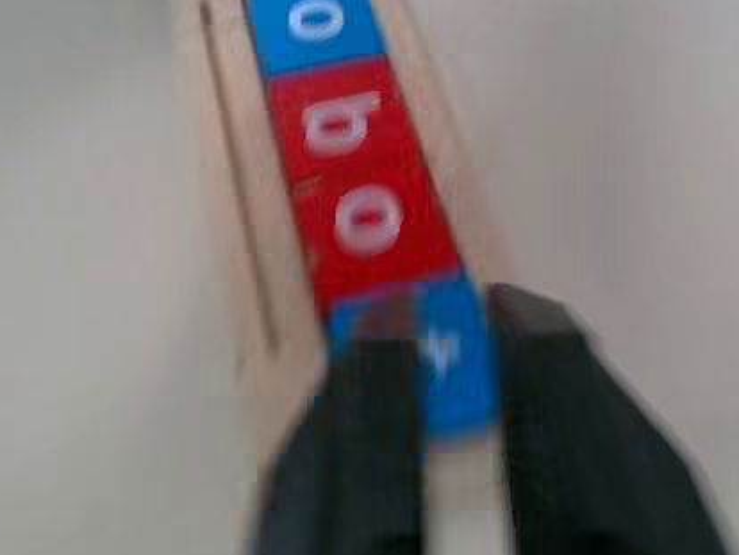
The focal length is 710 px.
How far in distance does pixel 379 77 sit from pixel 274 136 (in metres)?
0.028

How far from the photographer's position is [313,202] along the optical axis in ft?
0.480

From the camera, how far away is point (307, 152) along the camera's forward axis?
5.98 inches

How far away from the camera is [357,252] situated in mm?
140

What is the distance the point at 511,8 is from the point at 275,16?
6.3 cm

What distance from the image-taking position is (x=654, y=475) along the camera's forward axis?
0.065 m

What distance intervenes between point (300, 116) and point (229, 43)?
3.4cm

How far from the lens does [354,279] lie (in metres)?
0.137

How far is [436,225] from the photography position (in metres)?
0.142

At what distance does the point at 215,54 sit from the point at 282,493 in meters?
0.135

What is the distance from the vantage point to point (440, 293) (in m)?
0.125

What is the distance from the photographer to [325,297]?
0.137 meters

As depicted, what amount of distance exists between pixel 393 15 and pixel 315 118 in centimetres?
4.4

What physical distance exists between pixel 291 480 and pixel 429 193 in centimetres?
8.9

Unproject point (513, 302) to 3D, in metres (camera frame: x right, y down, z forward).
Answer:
(0.018, 0.003, 0.087)

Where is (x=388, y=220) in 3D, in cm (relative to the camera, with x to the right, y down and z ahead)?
(0.4, -1.2, 14.3)

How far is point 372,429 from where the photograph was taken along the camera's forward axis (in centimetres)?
6.9

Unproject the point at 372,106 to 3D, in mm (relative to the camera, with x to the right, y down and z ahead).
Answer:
(1, -38, 157)
